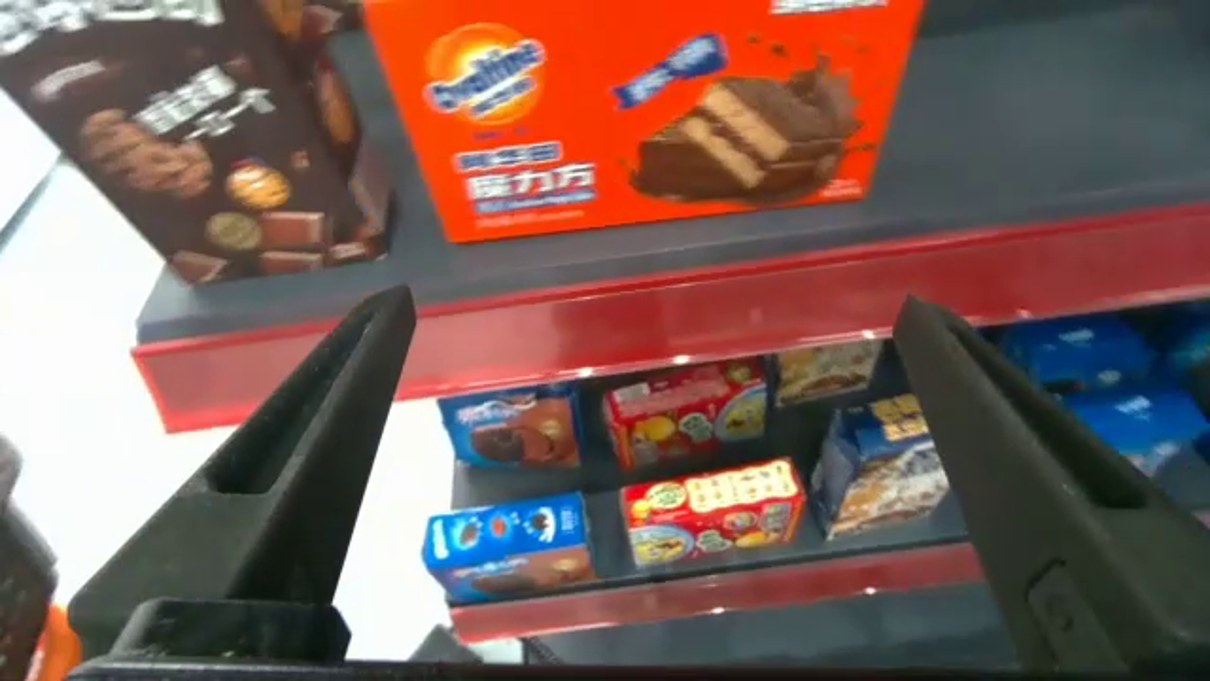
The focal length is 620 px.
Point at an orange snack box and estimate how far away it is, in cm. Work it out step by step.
Pixel: (728, 509)
Endpoints: (627, 528), (804, 496)
Size in the image = sqrt((804 - 627)**2 + (528 - 496)**2) = 180 px
Real size ~ 12.1 cm
Depth = focal length * real size / size in the image = 620 * 12.1 / 180 = 41.7 cm
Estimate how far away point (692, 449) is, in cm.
50.2
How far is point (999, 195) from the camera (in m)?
0.22
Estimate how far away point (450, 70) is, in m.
0.17
